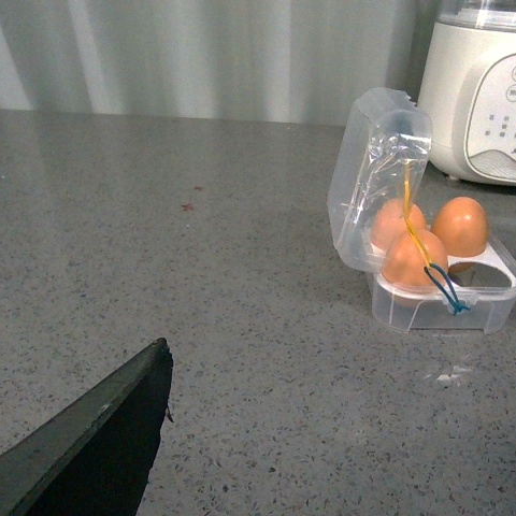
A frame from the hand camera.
Operator: To give the lid at column 388, row 134 more sideways clearance from the white kitchen appliance at column 513, row 67, which way should the lid at column 388, row 134 be slid in the image, right or left?
Robot: left
Operator: Assuming they are the same real size, which would fill less of this camera's frame, the white kitchen appliance at column 513, row 67 or the lid at column 388, row 134?
Robot: the white kitchen appliance
Operator: If a second camera were placed far out along the first camera's view direction, facing back at it, which object would it see as more distant, the lid at column 388, row 134 or the white kitchen appliance at column 513, row 67?
Robot: the lid
Operator: Hand placement for shoving the white kitchen appliance at column 513, row 67 away from the gripper: right or left side of it, from the camera's view?
Robot: left
